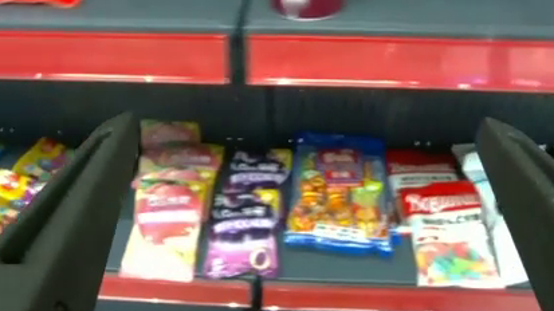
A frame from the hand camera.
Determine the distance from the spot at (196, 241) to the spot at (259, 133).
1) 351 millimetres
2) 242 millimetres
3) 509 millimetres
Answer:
2
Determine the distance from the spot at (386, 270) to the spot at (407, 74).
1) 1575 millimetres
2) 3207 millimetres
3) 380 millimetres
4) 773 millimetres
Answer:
3
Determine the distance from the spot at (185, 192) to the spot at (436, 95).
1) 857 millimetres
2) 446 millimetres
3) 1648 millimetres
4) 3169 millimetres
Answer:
2
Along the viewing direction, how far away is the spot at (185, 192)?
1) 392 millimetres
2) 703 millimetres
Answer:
2
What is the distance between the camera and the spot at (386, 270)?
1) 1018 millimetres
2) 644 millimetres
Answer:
2
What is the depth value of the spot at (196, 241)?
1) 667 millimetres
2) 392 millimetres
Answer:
1
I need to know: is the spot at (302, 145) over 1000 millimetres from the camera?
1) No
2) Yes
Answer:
1
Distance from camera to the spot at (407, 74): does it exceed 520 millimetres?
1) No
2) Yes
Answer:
1
